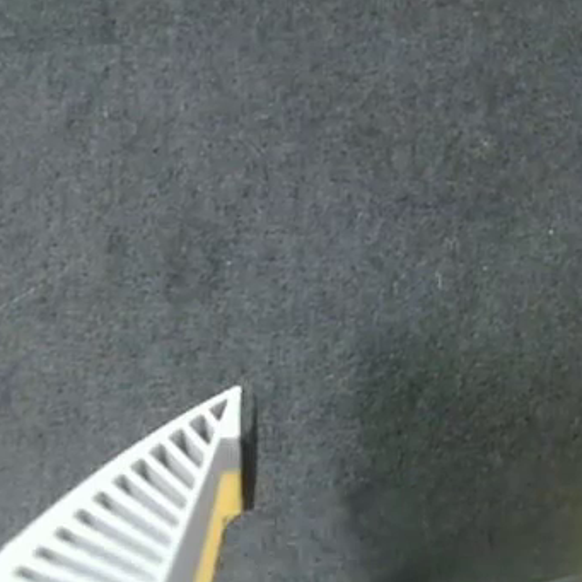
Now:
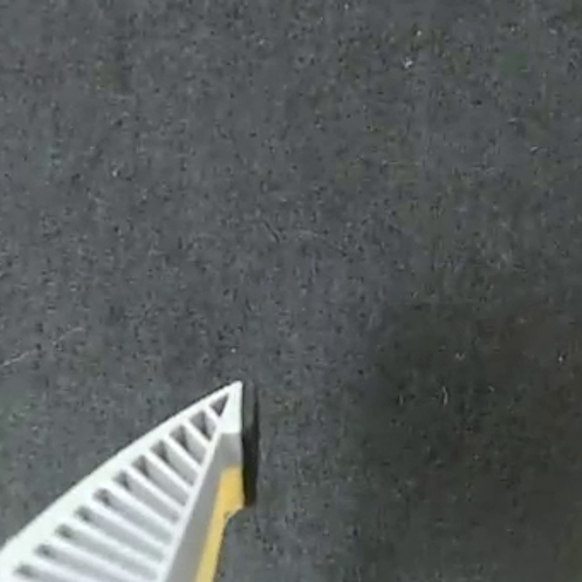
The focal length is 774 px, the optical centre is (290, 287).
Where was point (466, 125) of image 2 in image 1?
[433, 27]
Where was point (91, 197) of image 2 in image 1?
[85, 140]
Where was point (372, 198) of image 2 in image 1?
[350, 106]
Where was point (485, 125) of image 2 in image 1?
[451, 24]
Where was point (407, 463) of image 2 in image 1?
[407, 351]
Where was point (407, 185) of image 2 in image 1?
[381, 89]
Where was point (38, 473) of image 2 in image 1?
[51, 401]
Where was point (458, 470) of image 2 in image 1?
[459, 351]
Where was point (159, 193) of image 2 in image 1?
[148, 128]
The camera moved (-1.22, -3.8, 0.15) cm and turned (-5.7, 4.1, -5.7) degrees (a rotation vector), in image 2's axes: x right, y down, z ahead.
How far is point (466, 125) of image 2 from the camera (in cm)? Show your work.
Same point in image 1: (433, 27)
Lens distortion: small
With the camera's turn undone = (433, 27) rotated by (5.7, -4.1, 5.7) degrees = (410, -45)
Disparity in y = -45 - 125 = -170 px
Pixels from centre = -45 - 287 = -332 px
Depth = (focal length · move down - pixels from centre · move ahead) / disparity = (774 · (-3.8) - (-332) · 0.15) / (-170) = (-2941.2 - (-49.8)) / (-170) = -2891.4 / (-170) = 17.0 cm
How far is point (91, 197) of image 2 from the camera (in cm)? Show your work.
Same point in image 1: (85, 140)
Lens distortion: small
With the camera's turn undone = (85, 140) rotated by (5.7, -4.1, 5.7) degrees = (39, 31)
Disparity in y = 31 - 197 = -166 px
Pixels from centre = 31 - 287 = -256 px
Depth = (focal length · move down - pixels from centre · move ahead) / disparity = (774 · (-3.8) - (-256) · 0.15) / (-166) = (-2941.2 - (-38.4)) / (-166) = -2902.8 / (-166) = 17.5 cm
